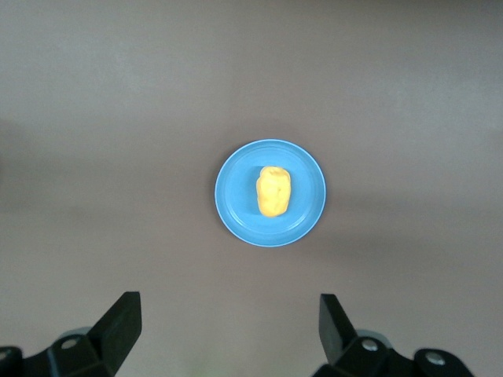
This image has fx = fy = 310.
Q1. The lumpy yellow potato at (x=273, y=182) or the blue plate at (x=240, y=214): which is wider in real life?
A1. the blue plate

Q2. i want the lumpy yellow potato at (x=273, y=182) where the blue plate at (x=240, y=214) is. how far left/right, up/down and forward/back in camera terms?
A2. 5.7 cm left / 5.7 cm down / 5.8 cm forward

